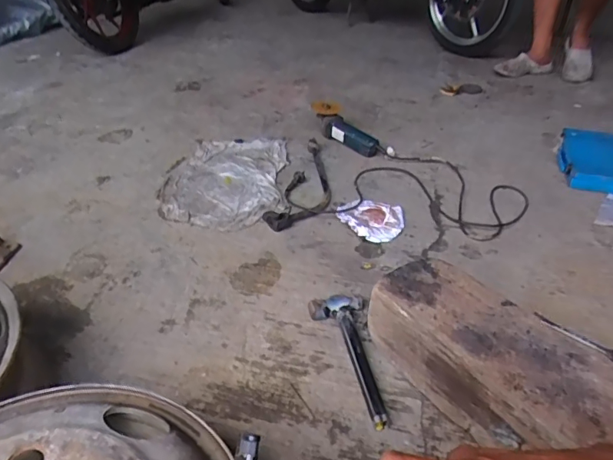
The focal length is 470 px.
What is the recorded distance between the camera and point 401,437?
0.732 m

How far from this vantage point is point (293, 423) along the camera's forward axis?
2.467 feet

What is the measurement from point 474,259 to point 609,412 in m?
0.544

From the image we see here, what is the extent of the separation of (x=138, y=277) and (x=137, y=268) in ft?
0.098

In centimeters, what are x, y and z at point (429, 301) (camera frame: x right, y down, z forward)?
(19.7, 11.4, 75.8)

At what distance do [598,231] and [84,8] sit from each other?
2.523 meters

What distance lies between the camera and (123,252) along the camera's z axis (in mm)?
1122

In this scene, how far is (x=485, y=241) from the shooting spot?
3.814 feet

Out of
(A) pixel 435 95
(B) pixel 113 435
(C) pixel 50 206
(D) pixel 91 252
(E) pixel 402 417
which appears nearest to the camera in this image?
(B) pixel 113 435

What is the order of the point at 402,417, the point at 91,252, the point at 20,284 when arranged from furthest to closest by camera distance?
the point at 91,252 > the point at 20,284 > the point at 402,417

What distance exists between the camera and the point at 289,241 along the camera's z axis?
1.153 m

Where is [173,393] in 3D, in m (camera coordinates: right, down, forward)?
(-0.226, 0.279, 0.805)

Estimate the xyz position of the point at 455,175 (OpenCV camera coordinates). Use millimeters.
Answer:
(462, -170, 1456)

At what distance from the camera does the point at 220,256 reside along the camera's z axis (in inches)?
43.65

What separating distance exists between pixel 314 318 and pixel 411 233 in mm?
396

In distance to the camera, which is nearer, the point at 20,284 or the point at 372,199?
the point at 20,284

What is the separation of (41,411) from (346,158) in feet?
3.785

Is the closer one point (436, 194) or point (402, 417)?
point (402, 417)

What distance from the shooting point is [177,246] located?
1.142 metres

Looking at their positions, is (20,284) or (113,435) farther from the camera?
(20,284)

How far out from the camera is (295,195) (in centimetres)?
132.7

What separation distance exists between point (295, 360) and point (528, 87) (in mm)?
1858

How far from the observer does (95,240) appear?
116.4 centimetres
